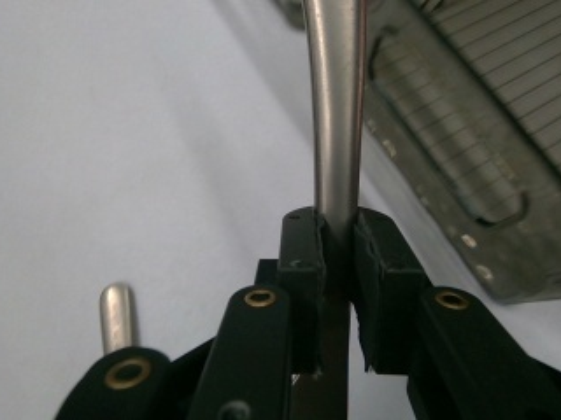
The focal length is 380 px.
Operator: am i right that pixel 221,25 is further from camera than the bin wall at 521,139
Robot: Yes.
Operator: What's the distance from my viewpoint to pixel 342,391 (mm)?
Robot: Roughly 91 millimeters.
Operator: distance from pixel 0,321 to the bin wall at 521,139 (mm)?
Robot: That's roughly 207 millimeters.
